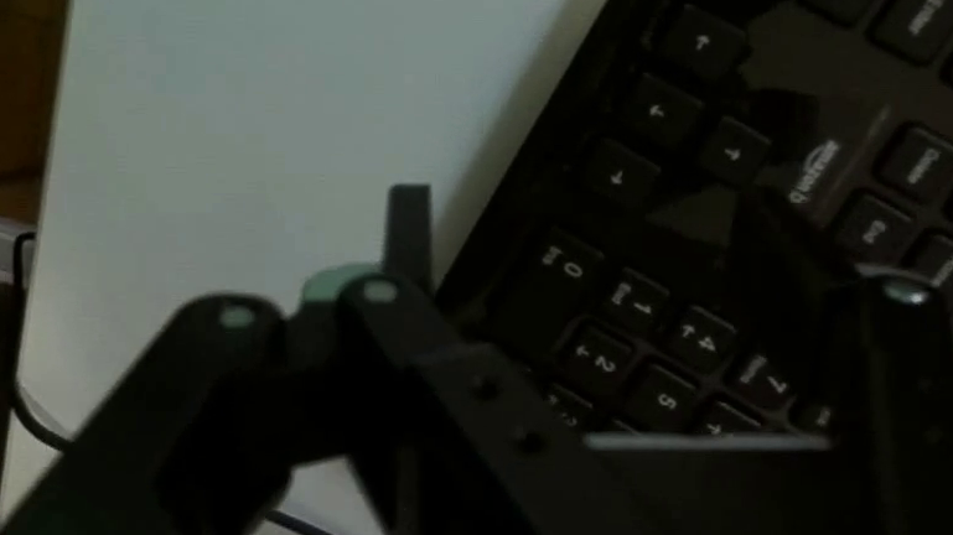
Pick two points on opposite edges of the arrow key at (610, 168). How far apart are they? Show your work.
Actual size ≈ 1.7 cm
Edges: (590, 157), (649, 191)
Size in the image = √((649 − 590)² + (191 − 157)²) = 68 px
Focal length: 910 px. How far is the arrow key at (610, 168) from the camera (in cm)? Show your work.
Depth = focal length × actual size / size in the image = 910 × 1.7 / 68 = 22.8 cm
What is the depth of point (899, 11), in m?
0.207
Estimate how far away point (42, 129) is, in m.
1.121
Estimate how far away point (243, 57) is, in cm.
25.0
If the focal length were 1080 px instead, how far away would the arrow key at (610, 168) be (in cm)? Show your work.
Depth = focal length × actual size / size in the image = 1080 × 1.7 / 68 = 27.0 cm
